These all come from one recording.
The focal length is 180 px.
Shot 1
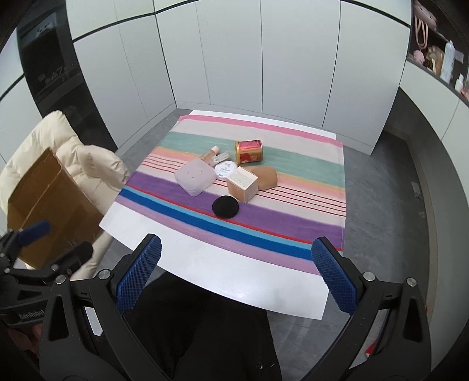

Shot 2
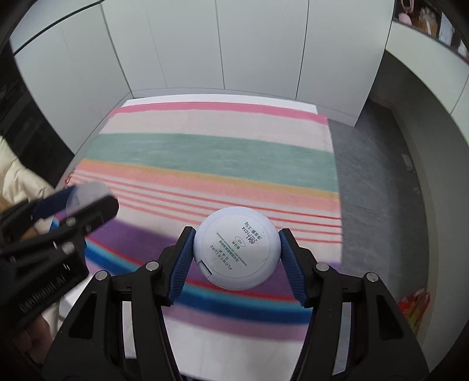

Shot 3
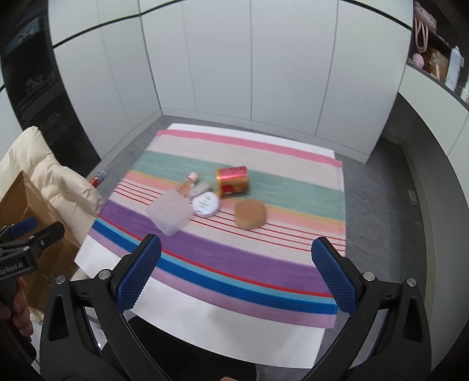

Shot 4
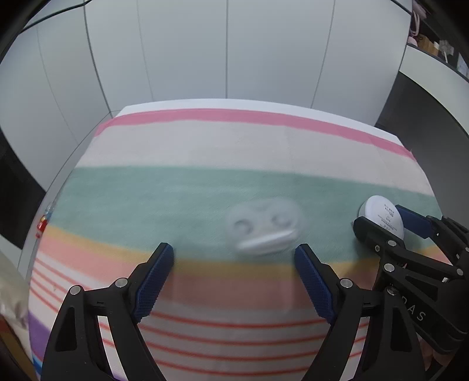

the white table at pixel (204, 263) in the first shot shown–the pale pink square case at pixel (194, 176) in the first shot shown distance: 7.8 inches
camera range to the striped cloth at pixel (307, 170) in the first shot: 17.1 inches
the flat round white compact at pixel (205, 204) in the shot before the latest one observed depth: 14.1 inches
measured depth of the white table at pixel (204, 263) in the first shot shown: 12.3 inches
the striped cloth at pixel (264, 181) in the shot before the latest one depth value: 16.1 inches
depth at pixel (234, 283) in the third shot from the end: 3.8 inches
